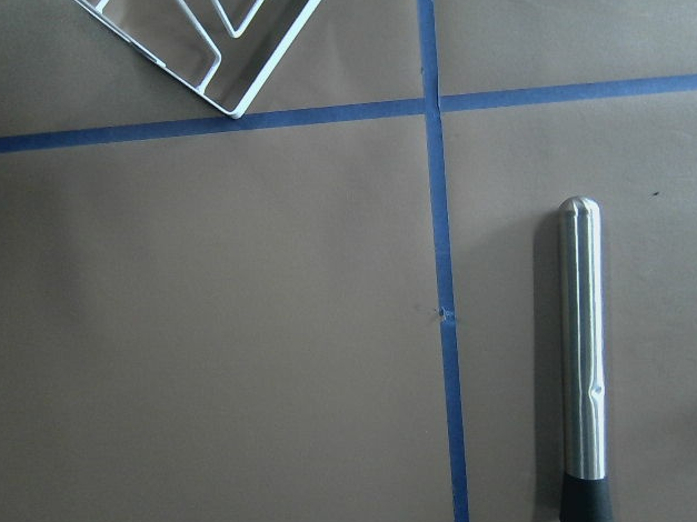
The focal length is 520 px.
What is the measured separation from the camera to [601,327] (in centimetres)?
32.0

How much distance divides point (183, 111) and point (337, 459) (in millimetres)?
246

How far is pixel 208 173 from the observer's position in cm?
32.9

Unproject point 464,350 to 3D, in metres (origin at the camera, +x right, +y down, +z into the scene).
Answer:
(0.075, 0.058, 0.335)

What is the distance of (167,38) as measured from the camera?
0.322 m

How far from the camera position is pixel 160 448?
13.44 inches

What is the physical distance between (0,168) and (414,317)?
282 millimetres

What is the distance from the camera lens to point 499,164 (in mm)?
327

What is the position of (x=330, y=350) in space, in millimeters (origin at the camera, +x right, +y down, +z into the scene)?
(-12, 58, 336)

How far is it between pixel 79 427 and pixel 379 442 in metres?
0.199

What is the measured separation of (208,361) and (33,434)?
12.8cm

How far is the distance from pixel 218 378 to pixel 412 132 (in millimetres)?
202

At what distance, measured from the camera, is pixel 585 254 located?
0.315 m

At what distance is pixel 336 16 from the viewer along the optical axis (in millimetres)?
322

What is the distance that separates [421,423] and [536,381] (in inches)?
3.13

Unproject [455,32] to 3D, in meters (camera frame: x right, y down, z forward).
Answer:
(0.066, -0.142, 0.322)

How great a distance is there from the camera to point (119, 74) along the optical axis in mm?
325

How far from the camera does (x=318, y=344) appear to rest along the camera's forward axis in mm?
336
